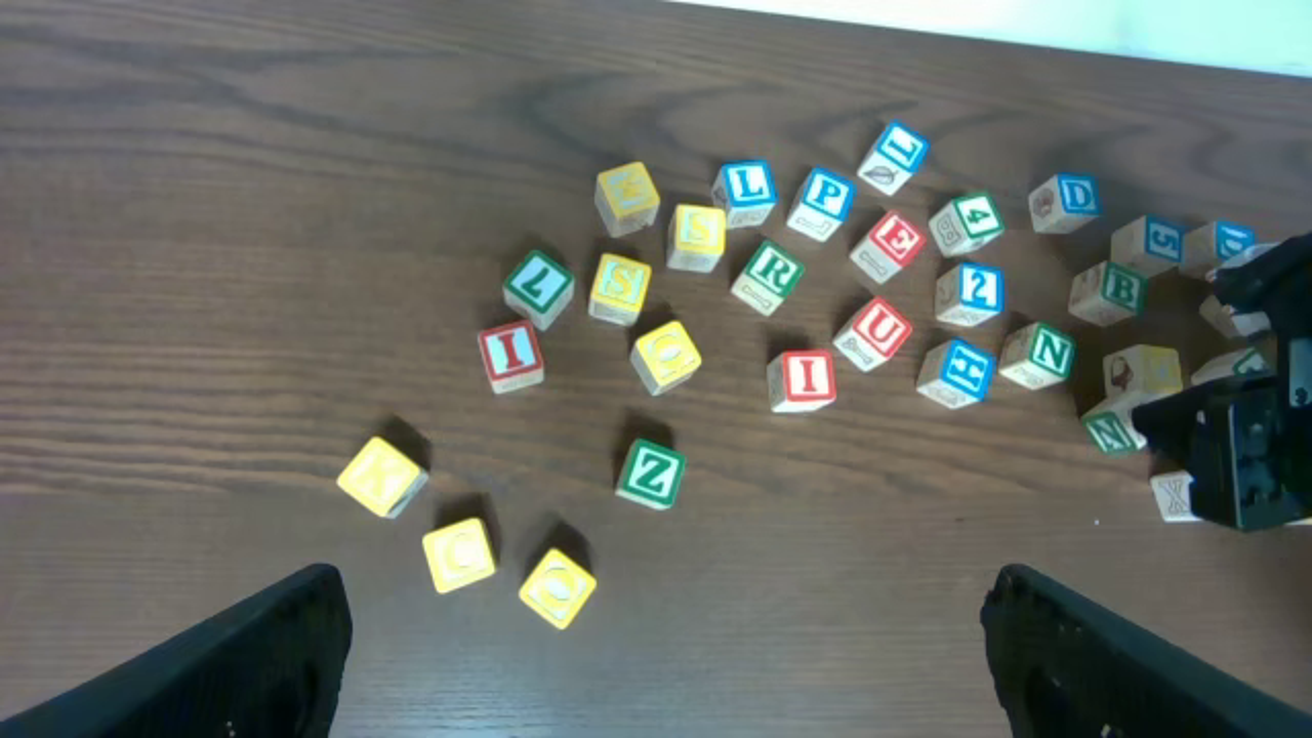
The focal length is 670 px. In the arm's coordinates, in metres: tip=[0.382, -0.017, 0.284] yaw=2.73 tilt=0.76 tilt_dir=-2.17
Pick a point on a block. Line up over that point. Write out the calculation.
Block: pixel (558, 587)
Where the gripper would land: (568, 577)
Offset right in the image ≈ -0.005 m
Offset up in the image ≈ -0.006 m
Image right, in the arm's axes = (cos(yaw), sin(yaw)) = (cos(2.73), sin(2.73)) = (-0.916, 0.400)
Image up, in the arm's axes = (-sin(yaw), cos(yaw)) = (-0.400, -0.916)
Move = offset right × image right + offset up × image up = -0.005 × (-0.916, 0.400) + (-0.006) × (-0.400, -0.916) = (0.007, 0.003) m
Target = tip + move = (0.382, -0.017) + (0.007, 0.003) = (0.389, -0.014) m
Length of the move = √(0.007² + 0.003²) = 0.008 m
Already lined up (within 0.02 m)? 0.008 < 0.02, so yes
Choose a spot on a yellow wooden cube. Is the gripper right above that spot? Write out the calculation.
Yellow wooden cube: pixel (458, 552)
Where the gripper would land: (568, 577)
Offset right in the image ≈ -0.056 m
Offset up in the image ≈ 0.011 m
Image right, in the arm's axes = (cos(yaw), sin(yaw)) = (cos(2.73), sin(2.73)) = (-0.916, 0.400)
Image up, in the arm's axes = (-sin(yaw), cos(yaw)) = (-0.400, -0.916)
Move = offset right × image right + offset up × image up = -0.056 × (-0.916, 0.400) + 0.011 × (-0.400, -0.916) = (0.047, -0.032) m
Target = tip + move = (0.382, -0.017) + (0.047, -0.032) = (0.429, -0.049) m
Length of the move = √(0.047² + (-0.032)²) = 0.057 m
Lined up (within 0.02 m)? 0.057 ≥ 0.02, so no
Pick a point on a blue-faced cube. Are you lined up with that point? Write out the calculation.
Blue-faced cube: pixel (745, 195)
Where the gripper would land: (568, 577)
Offset right in the image ≈ 0.098 m
Offset up in the image ≈ 0.226 m
Image right, in the arm's axes = (cos(yaw), sin(yaw)) = (cos(2.73), sin(2.73)) = (-0.916, 0.400)
Image up, in the arm's axes = (-sin(yaw), cos(yaw)) = (-0.400, -0.916)
Move = offset right × image right + offset up × image up = 0.098 × (-0.916, 0.400) + 0.226 × (-0.400, -0.916) = (-0.180, -0.168) m
Target = tip + move = (0.382, -0.017) + (-0.180, -0.168) = (0.202, -0.185) m
Length of the move = √((-0.180)² + (-0.168)²) = 0.246 m
Lined up (within 0.02 m)? 0.246 ≥ 0.02, so no
